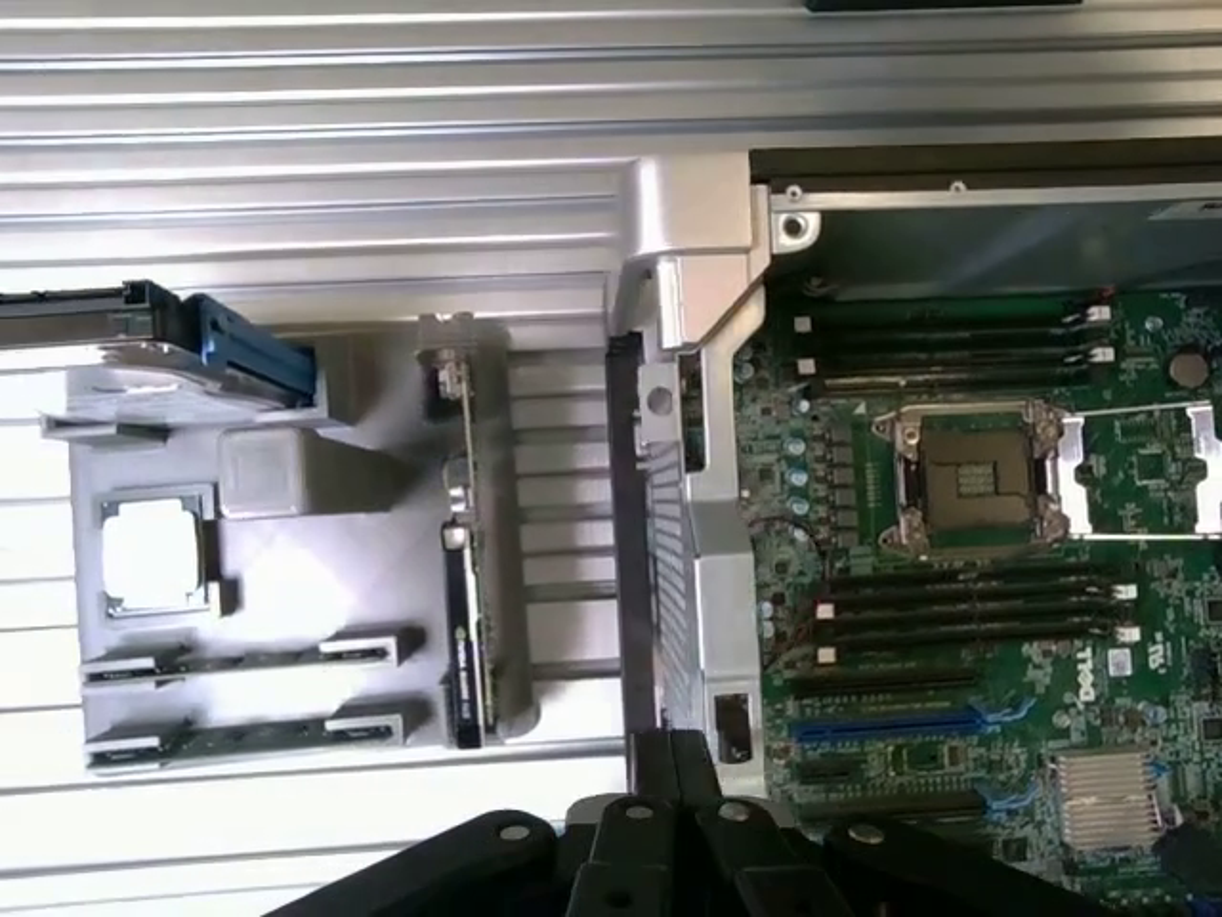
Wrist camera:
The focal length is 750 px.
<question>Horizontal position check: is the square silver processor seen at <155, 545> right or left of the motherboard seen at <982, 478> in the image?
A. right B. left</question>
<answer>B</answer>
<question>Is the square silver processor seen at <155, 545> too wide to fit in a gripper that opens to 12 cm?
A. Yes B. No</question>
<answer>B</answer>
